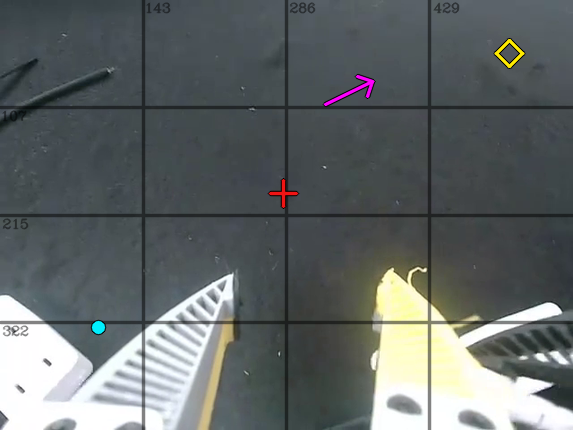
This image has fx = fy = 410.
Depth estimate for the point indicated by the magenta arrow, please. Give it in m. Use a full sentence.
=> The z-distance from the camera to the point indicated by the magenta arrow is 0.284 m.
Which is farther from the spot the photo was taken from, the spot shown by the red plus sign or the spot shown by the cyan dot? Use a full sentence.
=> Comparing how far the spot shown by the red plus sign and the spot shown by the cyan dot are from the camera, the farther is the spot shown by the red plus sign.
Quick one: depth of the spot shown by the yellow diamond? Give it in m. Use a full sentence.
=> The picture puts the spot shown by the yellow diamond at a depth of 0.306 m.
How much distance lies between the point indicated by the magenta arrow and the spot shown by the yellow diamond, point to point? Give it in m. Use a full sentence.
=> The distance separating the point indicated by the magenta arrow and the spot shown by the yellow diamond is roughly 0.114 m.
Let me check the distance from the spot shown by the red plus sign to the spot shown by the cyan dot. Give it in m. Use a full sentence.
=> The 3D distance between the spot shown by the red plus sign and the spot shown by the cyan dot comes to 0.115 m.
